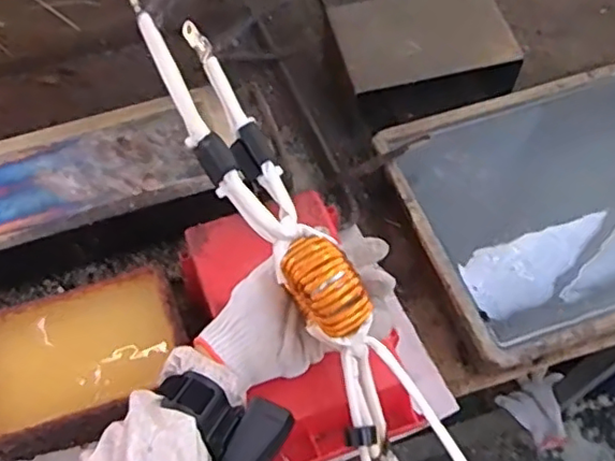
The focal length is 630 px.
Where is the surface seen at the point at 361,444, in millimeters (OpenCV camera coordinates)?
(37, 148, 426)

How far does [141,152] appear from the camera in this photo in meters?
0.685

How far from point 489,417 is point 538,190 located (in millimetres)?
718

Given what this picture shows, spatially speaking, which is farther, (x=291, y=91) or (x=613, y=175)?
(x=291, y=91)

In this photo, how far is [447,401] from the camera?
0.595 meters

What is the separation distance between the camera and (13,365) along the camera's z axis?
0.560 metres

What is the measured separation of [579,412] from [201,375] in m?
1.283

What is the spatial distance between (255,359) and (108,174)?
304mm

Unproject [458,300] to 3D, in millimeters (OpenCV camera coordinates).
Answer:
(145, 68, 608)

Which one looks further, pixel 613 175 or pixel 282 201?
pixel 613 175

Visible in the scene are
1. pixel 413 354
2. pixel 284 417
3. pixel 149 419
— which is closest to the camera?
pixel 149 419

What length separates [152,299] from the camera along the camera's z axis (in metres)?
0.597

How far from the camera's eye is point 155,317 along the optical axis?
1.943 ft

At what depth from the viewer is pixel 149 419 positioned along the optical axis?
1.287 ft

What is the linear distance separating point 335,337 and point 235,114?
7.04 inches

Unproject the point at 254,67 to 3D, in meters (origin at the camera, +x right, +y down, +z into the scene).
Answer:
(-0.070, -0.214, 0.846)

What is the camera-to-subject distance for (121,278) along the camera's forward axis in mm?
610

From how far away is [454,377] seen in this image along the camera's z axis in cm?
64.7

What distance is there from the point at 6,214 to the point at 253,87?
0.997 feet

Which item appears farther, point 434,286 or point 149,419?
point 434,286

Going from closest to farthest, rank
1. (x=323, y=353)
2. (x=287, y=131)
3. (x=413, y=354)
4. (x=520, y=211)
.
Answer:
(x=323, y=353) → (x=413, y=354) → (x=520, y=211) → (x=287, y=131)

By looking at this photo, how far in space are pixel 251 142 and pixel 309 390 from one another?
199mm

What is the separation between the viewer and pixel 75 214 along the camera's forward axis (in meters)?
0.633
